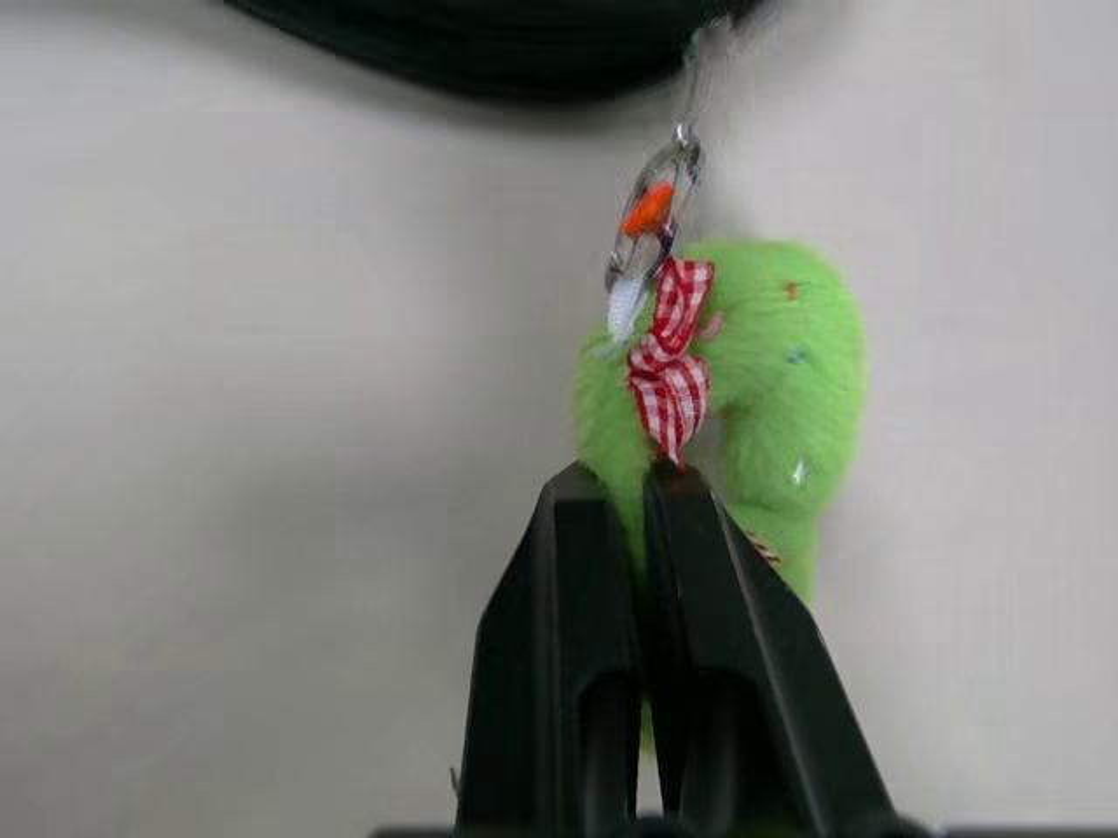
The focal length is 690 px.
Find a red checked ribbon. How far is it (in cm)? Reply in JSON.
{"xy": [669, 383], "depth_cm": 9.1}
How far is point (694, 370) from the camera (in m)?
0.093
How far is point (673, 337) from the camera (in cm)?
9.3
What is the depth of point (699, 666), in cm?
6.1
